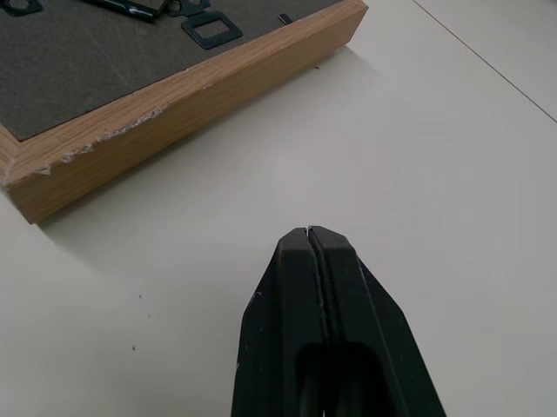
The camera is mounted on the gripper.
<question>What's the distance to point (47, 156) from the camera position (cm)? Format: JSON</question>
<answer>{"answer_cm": 9.3}</answer>
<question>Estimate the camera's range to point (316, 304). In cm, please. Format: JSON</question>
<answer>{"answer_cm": 6.3}</answer>
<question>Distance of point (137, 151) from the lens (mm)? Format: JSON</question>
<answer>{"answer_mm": 116}</answer>
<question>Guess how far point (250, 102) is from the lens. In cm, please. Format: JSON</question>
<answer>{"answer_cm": 15.6}</answer>
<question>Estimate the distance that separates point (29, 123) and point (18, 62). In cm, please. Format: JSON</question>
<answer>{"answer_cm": 2.8}</answer>
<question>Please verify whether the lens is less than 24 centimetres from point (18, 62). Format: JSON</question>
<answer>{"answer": true}</answer>
